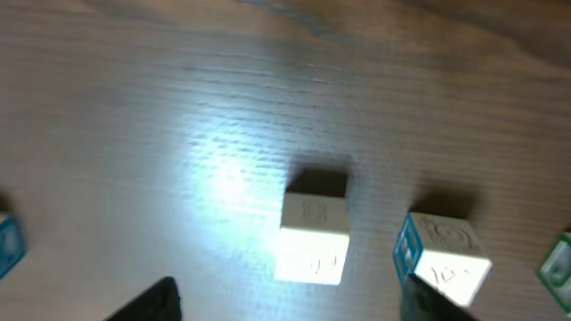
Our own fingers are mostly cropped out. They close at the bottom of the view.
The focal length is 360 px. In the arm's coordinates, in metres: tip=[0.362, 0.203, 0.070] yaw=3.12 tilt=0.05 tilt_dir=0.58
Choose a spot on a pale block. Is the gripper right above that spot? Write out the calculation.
Pale block: pixel (314, 227)
Where the gripper would land: (291, 171)
Error right in the image ≈ 0.010 m
Error up in the image ≈ -0.014 m
Image right, in the arm's axes = (cos(yaw), sin(yaw)) = (cos(3.12), sin(3.12)) = (-1.000, 0.022)
Image up, in the arm's axes = (-sin(yaw), cos(yaw)) = (-0.022, -1.000)
Move = error right × image right + error up × image up = 0.010 × (-1.000, 0.022) + (-0.014) × (-0.022, -1.000) = (-0.010, 0.014) m
Goal = tip + move = (0.362, 0.203) + (-0.010, 0.014) = (0.352, 0.217) m
Length of the move = √((-0.010)² + 0.014²) = 0.017 m
Lined up (within 0.02 m)? 0.017 < 0.02, so yes
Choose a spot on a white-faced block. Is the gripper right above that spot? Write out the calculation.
White-faced block: pixel (438, 249)
Where the gripper would land: (291, 171)
Error right in the image ≈ 0.065 m
Error up in the image ≈ -0.023 m
Image right, in the arm's axes = (cos(yaw), sin(yaw)) = (cos(3.12), sin(3.12)) = (-1.000, 0.022)
Image up, in the arm's axes = (-sin(yaw), cos(yaw)) = (-0.022, -1.000)
Move = error right × image right + error up × image up = 0.065 × (-1.000, 0.022) + (-0.023) × (-0.022, -1.000) = (-0.064, 0.024) m
Goal = tip + move = (0.362, 0.203) + (-0.064, 0.024) = (0.298, 0.227) m
Length of the move = √((-0.064)² + 0.024²) = 0.068 m
Lined up (within 0.02 m)? 0.068 ≥ 0.02, so no
